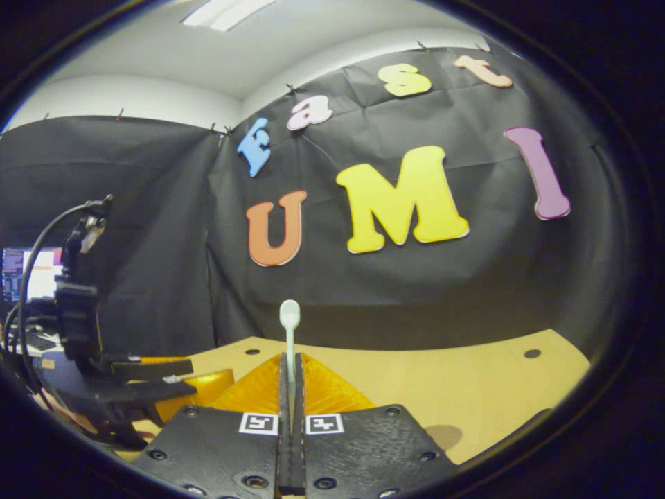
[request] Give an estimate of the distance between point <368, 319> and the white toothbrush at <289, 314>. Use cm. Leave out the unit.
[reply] 51.3
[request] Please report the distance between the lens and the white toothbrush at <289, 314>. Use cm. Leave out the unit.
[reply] 15.5
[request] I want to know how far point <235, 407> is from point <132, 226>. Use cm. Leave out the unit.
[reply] 119.5
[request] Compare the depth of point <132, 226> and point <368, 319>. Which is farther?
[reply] point <132, 226>
